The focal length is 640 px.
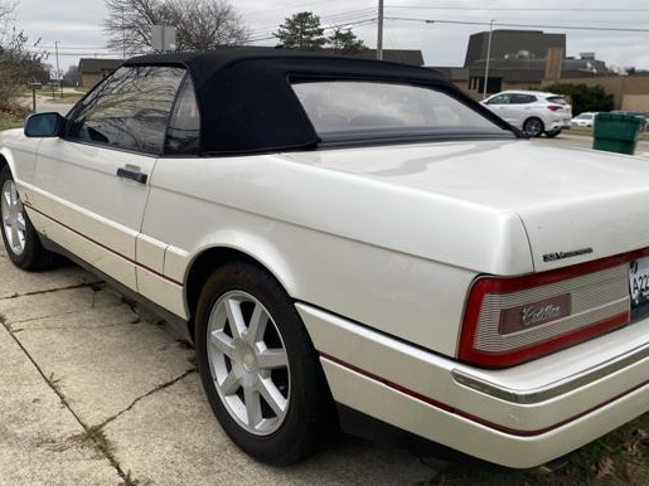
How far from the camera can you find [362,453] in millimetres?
2691

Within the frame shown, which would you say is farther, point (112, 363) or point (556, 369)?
point (112, 363)

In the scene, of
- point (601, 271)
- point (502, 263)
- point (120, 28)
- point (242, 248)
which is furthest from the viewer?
point (120, 28)

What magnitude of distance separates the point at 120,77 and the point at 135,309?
4.84ft

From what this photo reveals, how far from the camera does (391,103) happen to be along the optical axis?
3126mm

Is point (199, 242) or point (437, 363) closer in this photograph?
point (437, 363)

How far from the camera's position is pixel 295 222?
7.07 ft

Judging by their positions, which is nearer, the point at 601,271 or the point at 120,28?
the point at 601,271

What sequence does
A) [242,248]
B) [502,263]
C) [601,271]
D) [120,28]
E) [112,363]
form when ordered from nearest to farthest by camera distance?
[502,263] < [601,271] < [242,248] < [112,363] < [120,28]

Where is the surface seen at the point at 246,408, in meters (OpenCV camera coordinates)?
(-0.32, 0.67, 2.57)

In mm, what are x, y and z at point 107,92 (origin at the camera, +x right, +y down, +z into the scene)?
(-1230, -854, 3626)

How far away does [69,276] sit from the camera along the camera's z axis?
4.73 metres

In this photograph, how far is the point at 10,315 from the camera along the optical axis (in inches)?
154

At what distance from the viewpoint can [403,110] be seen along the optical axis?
314 centimetres

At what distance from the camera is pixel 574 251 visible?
1817 millimetres

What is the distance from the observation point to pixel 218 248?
2.55m

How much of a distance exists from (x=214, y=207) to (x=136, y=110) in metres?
1.08

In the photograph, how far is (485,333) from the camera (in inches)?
67.9

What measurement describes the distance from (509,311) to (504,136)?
1.86 meters

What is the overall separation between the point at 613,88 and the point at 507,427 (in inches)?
2677

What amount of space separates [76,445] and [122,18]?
183 feet

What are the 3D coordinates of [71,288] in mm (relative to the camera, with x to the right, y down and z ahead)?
(-1785, 324, 4455)

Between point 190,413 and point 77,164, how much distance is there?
1.58 meters
